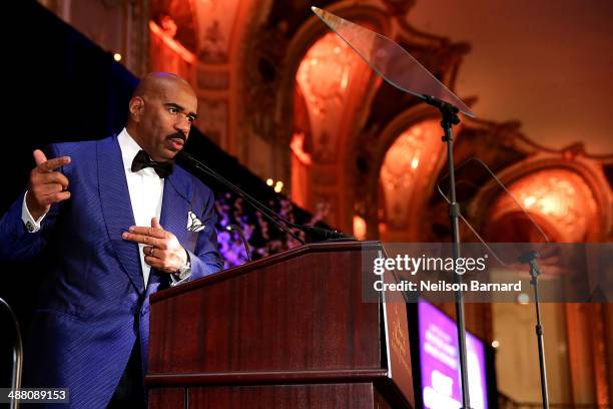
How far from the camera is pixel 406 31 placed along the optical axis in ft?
78.4

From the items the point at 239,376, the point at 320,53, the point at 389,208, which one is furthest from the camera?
the point at 389,208

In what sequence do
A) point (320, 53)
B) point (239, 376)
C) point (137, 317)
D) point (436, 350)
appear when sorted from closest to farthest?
point (239, 376) < point (137, 317) < point (436, 350) < point (320, 53)

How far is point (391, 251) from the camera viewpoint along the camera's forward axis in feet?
17.1

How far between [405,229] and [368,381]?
86.2 ft

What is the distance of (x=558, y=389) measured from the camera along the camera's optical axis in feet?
113

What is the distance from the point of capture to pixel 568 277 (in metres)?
11.6

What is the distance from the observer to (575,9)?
23.9m

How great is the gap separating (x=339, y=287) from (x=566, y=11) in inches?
808

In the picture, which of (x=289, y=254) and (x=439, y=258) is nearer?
(x=289, y=254)

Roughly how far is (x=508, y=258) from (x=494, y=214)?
82.6 ft

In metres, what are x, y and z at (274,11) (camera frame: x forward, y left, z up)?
(18.50, 0.35, 2.12)

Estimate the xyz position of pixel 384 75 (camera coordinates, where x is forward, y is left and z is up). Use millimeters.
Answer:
(5187, -239, 396)

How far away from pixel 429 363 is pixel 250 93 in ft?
16.0

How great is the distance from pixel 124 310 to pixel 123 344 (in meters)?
0.12

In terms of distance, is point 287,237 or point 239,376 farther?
point 287,237

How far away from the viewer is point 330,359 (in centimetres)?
377

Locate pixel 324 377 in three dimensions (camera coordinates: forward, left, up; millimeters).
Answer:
(3717, -39, -381)

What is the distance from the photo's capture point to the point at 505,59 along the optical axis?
26.3m

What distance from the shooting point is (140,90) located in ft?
17.2

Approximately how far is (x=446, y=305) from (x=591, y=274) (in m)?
18.9

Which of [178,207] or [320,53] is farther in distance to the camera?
[320,53]

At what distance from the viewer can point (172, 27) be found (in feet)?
53.4
